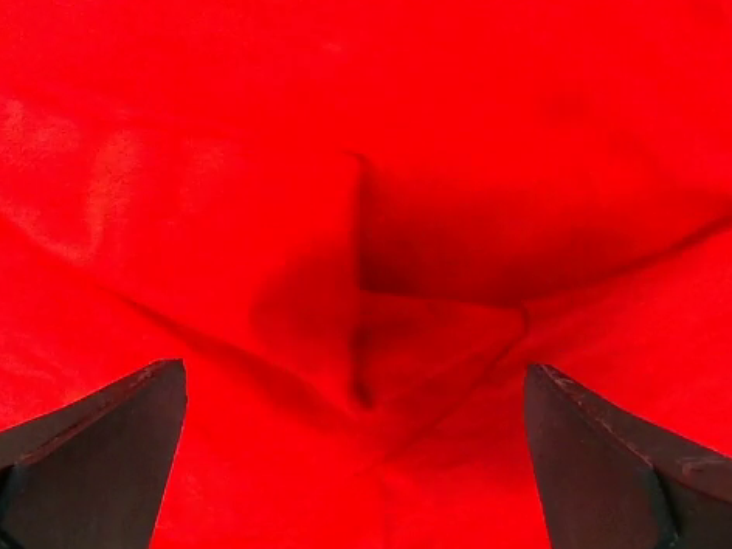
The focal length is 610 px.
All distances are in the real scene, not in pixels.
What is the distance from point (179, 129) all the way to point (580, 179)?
120mm

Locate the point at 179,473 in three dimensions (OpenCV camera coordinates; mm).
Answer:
(-72, 77, 232)

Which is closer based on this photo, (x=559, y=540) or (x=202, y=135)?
(x=559, y=540)

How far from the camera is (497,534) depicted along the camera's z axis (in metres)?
0.230

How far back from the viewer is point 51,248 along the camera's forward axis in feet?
0.634

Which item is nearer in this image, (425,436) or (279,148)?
(279,148)

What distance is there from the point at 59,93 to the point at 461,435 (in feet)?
0.558

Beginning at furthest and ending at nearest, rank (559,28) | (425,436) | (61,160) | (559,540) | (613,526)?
(425,436)
(61,160)
(559,28)
(559,540)
(613,526)

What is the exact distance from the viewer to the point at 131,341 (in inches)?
8.18

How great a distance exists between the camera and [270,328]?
19.8 centimetres

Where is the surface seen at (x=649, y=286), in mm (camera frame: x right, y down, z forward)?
(88, 4, 187)

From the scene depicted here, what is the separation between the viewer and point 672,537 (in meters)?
0.072

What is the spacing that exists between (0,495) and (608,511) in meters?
0.087

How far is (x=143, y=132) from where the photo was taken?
185 millimetres

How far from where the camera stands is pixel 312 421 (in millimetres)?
219

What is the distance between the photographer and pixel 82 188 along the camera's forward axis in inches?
7.45

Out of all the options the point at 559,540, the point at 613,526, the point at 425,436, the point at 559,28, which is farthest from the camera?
the point at 425,436

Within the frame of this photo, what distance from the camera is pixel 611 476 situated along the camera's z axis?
0.091 meters

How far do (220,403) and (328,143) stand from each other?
0.333 feet

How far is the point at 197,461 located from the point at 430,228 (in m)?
0.127

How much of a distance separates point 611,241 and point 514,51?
0.207ft

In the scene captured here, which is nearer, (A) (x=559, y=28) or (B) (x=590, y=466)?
(B) (x=590, y=466)

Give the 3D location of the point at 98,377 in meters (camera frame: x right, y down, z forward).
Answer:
(-0.091, 0.035, 0.207)
